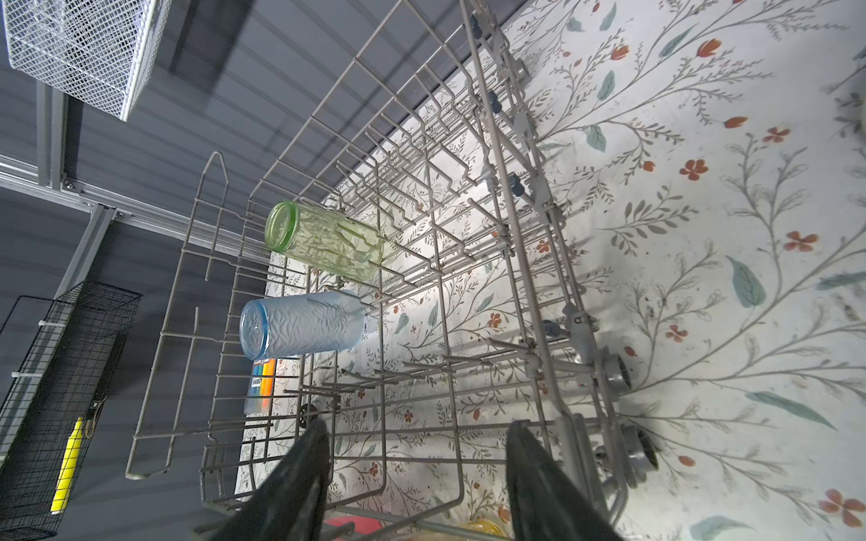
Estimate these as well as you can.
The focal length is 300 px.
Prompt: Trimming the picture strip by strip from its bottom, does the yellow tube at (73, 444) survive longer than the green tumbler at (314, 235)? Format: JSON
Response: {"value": "no"}

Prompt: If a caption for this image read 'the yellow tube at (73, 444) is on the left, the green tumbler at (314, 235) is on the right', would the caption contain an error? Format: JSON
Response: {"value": "no"}

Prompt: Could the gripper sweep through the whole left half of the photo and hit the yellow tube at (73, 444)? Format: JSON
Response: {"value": "yes"}

